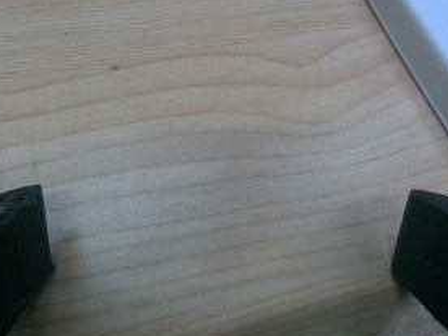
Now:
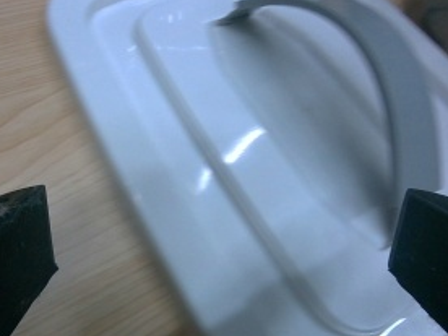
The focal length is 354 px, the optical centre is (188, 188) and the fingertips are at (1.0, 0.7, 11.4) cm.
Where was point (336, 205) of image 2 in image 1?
out of view
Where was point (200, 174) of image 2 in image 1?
out of view
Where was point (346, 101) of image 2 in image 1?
out of view
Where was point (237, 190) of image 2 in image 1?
out of view
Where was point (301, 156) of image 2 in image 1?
out of view
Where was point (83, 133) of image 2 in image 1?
[410, 84]
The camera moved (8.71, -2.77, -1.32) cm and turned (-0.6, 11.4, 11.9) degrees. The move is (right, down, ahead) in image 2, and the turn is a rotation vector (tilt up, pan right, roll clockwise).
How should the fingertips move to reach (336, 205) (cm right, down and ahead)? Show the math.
Match in image 1: out of view, so can't triangulate
Depth ≈ 14.6 cm
Right of the camera = (x - centre x) * depth / focal length = (336 - 188) * 14.6 / 354 = 6.1 cm
Down from the camera = (y - centre y) * depth / focal length = (205 - 188) * 14.6 / 354 = 0.7 cm
From the fingertips = (right, down, depth) - fingertips = (6.1, 0.7, 14.6) - (1.0, 0.7, 11.4) = (5.1, 0.0, 3.2) cm
Between the fingers? no
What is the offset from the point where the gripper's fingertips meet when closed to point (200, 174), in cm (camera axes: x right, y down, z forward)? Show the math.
Match in image 1: out of view, so can't triangulate
Depth ≈ 14.5 cm
Right of the camera = (x - centre x) * depth / focal length = (200 - 188) * 14.5 / 354 = 0.5 cm
Down from the camera = (y - centre y) * depth / focal length = (174 - 188) * 14.5 / 354 = -0.6 cm
From the fingertips = (right, down, depth) - fingertips = (0.5, -0.6, 14.5) - (1.0, 0.7, 11.4) = (-0.5, -1.3, 3.1) cm
Between the fingers? no
